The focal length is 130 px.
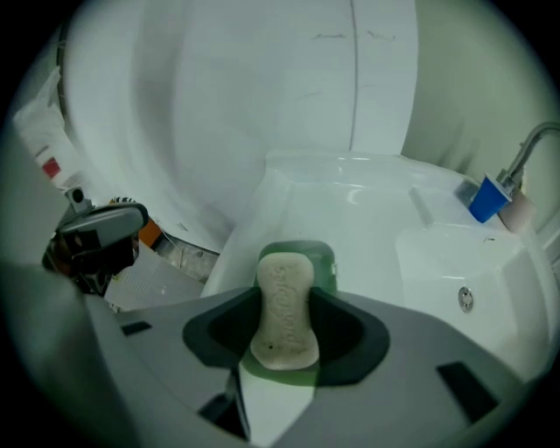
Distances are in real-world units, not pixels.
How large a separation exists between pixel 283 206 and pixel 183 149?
375mm

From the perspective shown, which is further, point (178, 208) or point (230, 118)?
point (178, 208)

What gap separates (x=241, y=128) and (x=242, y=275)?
280mm

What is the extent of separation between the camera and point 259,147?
26.3 centimetres

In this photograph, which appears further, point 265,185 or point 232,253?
point 265,185

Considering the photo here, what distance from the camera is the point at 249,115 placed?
21.4 cm

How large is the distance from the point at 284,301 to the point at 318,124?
10.33 inches

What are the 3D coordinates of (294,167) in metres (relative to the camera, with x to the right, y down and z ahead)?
(0.024, -0.102, 0.232)

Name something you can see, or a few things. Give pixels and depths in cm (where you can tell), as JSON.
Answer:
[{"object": "white washbasin", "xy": [368, 219], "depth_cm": 17.8}, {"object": "drain", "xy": [467, 299]}, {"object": "curved tap", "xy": [527, 146]}, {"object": "blue cup", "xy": [482, 200]}, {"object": "green soap dish", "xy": [325, 262]}]

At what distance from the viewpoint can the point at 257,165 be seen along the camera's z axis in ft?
0.986

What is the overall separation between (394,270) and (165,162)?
0.693m

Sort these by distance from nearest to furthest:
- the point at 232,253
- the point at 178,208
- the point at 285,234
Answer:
the point at 232,253 < the point at 285,234 < the point at 178,208

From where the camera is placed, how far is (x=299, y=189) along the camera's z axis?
0.228 metres

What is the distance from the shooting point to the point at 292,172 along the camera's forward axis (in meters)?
0.235

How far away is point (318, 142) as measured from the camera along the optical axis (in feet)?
0.722

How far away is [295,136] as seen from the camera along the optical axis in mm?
224

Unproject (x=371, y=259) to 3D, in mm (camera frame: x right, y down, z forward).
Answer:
(113, 46, 145)

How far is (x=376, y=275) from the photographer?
0.435ft
